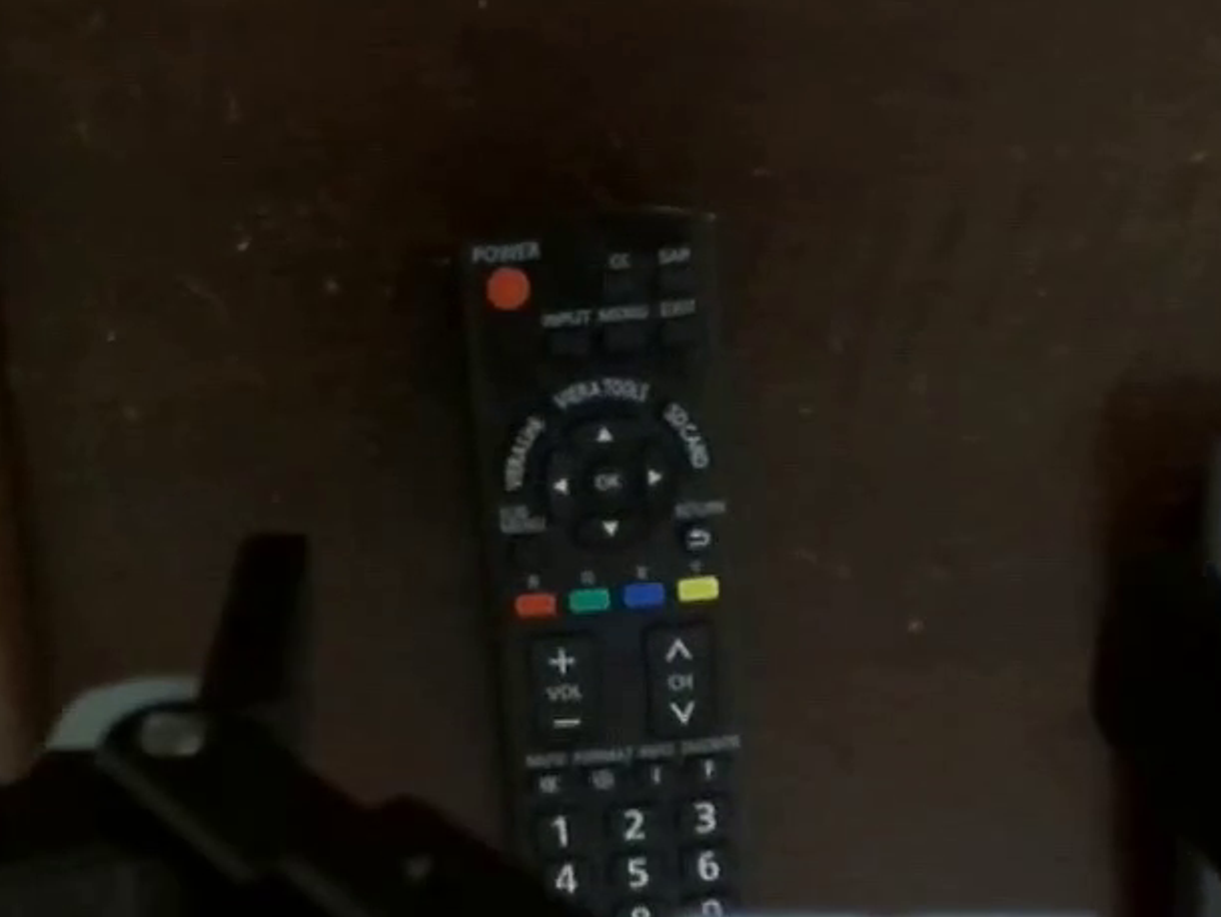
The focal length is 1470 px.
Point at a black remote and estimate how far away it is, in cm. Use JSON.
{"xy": [587, 295], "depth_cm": 28.0}
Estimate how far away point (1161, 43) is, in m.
0.296
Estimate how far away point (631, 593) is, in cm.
28.8
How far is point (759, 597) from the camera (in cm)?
31.6
